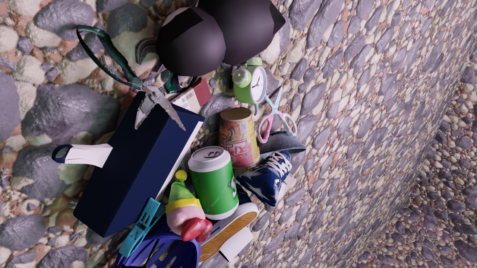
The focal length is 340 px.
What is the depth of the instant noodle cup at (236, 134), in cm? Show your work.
Edge pixels: (231, 107), (243, 167)
Physical size across the view ≈ 13.6 cm
Size in the image = √((243 − 231)² + (167 − 107)²) = 61 px
Depth = focal length × physical size ÷ size in the image = 340 × 13.6 ÷ 61 = 75.8 cm
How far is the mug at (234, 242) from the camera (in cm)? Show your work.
Edge pixels: (223, 256), (249, 230)
Physical size across the view ≈ 10.8 cm
Size in the image = √((249 − 223)² + (256 − 230)²) = 37 px
Depth = focal length × physical size ÷ size in the image = 340 × 10.8 ÷ 37 = 99.2 cm
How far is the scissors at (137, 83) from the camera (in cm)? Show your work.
Edge pixels: (76, 28), (185, 130)
Physical size across the view ≈ 22.2 cm
Size in the image = √((185 − 76)² + (130 − 28)²) = 149 px
Depth = focal length × physical size ÷ size in the image = 340 × 22.2 ÷ 149 = 50.7 cm
